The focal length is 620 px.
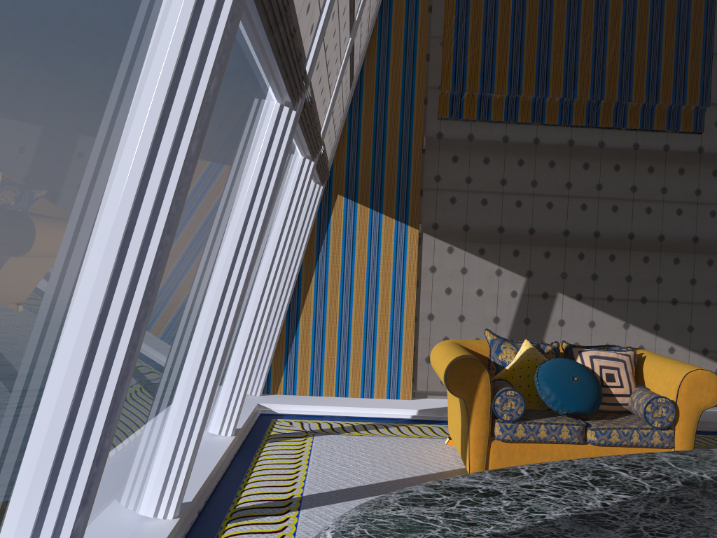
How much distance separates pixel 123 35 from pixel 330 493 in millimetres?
22408

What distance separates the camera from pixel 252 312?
4564mm

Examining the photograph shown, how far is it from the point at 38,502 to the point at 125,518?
5.20 metres

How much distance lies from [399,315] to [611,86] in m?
3.05

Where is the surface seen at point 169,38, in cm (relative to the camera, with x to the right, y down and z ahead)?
(-140, -164, 428)

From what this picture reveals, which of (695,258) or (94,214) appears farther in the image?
(94,214)

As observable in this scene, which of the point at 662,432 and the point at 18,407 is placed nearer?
the point at 662,432

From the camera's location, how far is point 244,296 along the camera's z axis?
312 cm

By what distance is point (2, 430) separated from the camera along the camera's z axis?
19.7 m

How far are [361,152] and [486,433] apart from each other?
315cm

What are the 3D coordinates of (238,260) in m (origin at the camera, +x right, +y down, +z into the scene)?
(-0.66, -0.08, 3.07)

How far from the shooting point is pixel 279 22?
2078mm

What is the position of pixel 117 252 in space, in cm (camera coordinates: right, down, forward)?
(-64, -6, 155)

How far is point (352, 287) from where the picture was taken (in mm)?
6125

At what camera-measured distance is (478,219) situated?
619 cm

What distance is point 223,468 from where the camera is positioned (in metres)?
4.03

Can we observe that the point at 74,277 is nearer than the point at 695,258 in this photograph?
No

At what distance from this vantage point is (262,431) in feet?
16.8

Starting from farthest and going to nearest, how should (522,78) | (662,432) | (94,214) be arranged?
(94,214) > (522,78) > (662,432)

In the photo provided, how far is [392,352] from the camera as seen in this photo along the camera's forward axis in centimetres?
615

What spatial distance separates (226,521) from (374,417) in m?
2.54

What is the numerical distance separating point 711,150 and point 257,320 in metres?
4.85

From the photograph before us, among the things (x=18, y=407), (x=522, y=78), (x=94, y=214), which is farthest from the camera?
(x=94, y=214)
